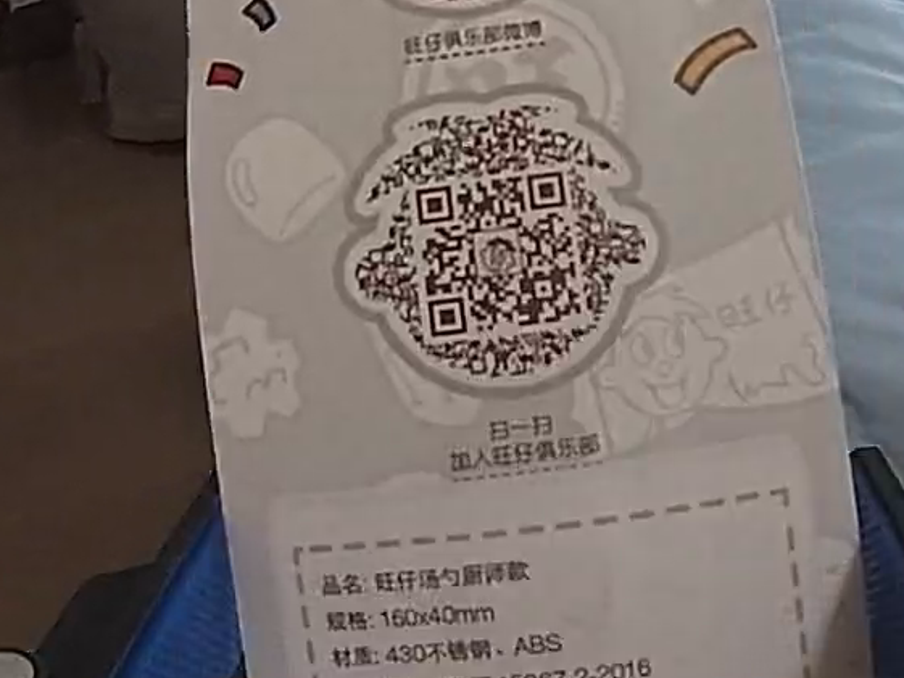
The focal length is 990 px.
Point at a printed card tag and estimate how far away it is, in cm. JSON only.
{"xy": [521, 380], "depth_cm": 10.4}
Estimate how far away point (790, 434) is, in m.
0.102
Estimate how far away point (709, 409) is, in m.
0.103
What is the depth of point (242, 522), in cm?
10.3
